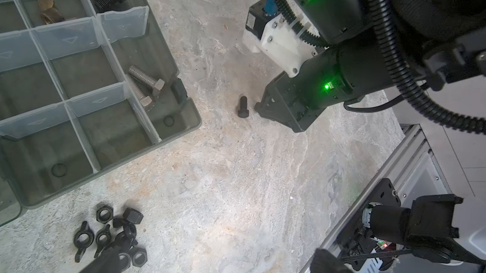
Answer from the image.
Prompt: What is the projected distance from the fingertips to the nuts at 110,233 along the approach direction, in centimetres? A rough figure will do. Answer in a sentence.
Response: Only counting the approach direction, the nuts at 110,233 are forward of the fingertip plane by 12 cm.

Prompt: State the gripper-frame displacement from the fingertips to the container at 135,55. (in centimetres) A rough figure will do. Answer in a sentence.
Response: For the tool tip to get to the container at 135,55, move it 11 cm to the left, 6 cm up and 25 cm forward.

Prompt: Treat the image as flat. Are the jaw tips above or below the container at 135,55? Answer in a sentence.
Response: The jaw tips appear below the container at 135,55 in the image.

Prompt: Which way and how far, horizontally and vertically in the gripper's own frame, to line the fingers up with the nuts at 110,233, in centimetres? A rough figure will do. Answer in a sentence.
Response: Move the gripper 13 cm to the left and 12 cm down.

